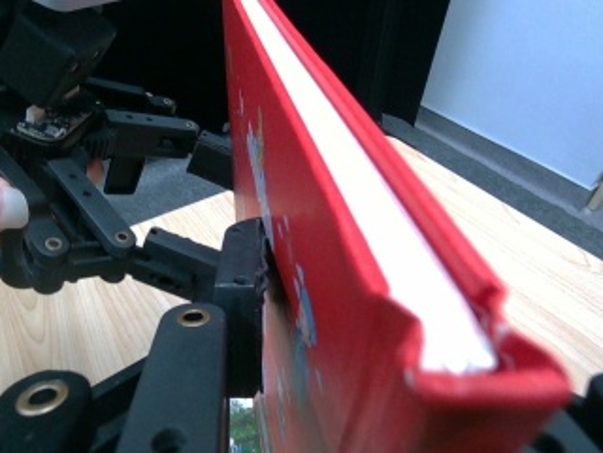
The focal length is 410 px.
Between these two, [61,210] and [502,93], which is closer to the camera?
[61,210]

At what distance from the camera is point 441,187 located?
489mm

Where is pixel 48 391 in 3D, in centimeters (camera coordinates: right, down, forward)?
(-3.9, 2.5, 5.9)

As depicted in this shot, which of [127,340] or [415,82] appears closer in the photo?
[127,340]

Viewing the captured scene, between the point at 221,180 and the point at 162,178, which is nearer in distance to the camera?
the point at 221,180

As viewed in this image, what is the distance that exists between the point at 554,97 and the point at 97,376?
1.529 metres

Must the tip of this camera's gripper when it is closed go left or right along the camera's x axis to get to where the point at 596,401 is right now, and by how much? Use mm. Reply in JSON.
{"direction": "right", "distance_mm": 44}

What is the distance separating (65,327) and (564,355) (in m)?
0.401

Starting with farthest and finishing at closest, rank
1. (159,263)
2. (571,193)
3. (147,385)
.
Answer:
(571,193)
(159,263)
(147,385)

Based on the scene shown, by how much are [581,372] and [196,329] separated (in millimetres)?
348

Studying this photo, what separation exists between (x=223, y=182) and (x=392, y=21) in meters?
1.342

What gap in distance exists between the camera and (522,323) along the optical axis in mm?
353

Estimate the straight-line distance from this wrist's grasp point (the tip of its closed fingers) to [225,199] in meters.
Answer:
0.359

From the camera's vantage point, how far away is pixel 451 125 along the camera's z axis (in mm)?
1725

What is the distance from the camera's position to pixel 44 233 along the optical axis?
0.414ft

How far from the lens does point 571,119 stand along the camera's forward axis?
1.357 m

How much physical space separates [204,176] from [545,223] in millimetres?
1415

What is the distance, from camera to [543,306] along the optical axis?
1.204 ft

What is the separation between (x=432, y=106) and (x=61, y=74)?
1.812 meters

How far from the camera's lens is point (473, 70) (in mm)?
1553

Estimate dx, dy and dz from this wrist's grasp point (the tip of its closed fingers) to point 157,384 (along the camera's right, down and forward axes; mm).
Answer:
(-20, 17, -54)

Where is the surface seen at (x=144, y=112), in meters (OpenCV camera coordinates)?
(-0.086, -0.062, 0.215)

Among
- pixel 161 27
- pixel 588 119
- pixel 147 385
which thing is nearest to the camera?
pixel 147 385

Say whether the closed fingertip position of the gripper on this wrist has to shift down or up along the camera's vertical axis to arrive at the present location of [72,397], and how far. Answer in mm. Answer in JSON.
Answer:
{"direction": "down", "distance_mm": 19}

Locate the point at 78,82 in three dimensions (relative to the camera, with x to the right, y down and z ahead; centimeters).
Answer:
(-9.5, -6.1, 16.5)

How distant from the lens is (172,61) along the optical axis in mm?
1306

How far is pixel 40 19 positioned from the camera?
0.136m
